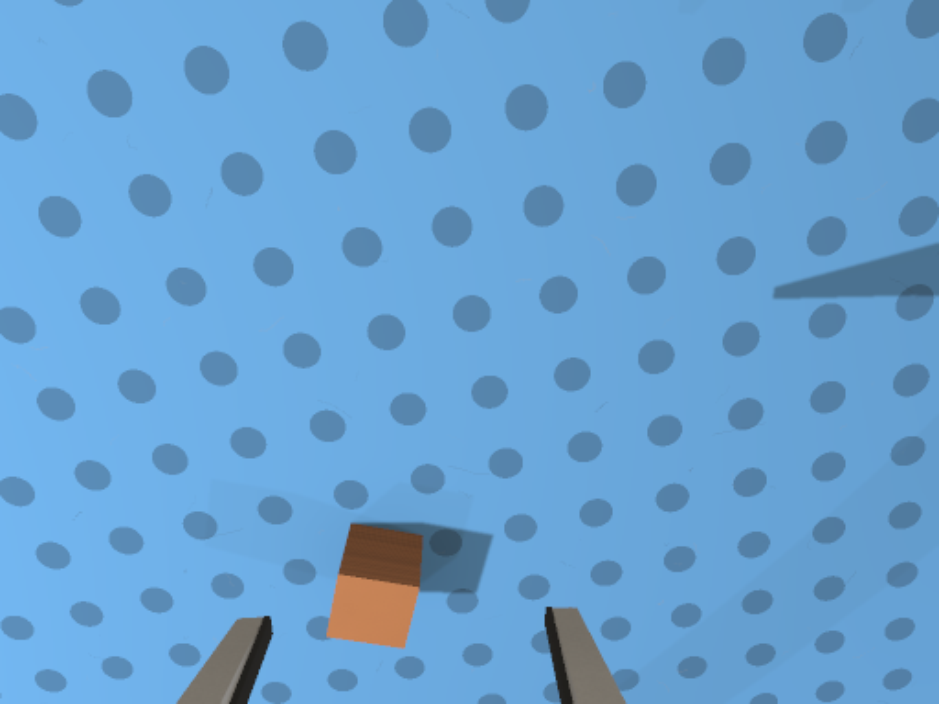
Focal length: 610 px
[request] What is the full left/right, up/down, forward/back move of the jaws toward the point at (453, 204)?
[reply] Right 0.011m / up 0.068m / forward 0.177m
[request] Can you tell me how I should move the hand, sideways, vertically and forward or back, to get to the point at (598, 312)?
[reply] Right 0.079m / up 0.017m / forward 0.179m
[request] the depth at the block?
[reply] Approximately 0.293m
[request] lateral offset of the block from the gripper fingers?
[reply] Left 0.028m
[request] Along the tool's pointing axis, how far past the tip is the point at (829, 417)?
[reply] Approximately 0.182m
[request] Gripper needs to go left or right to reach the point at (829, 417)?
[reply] Right
